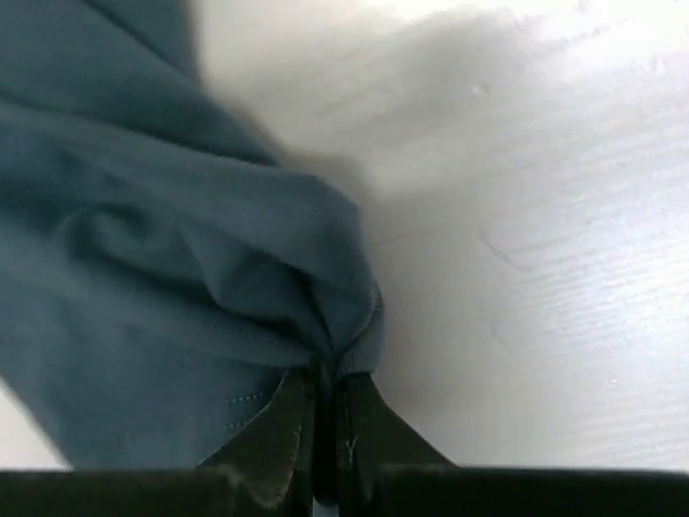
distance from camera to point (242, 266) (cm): 14.3
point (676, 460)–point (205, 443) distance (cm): 12.9
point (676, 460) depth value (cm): 15.1
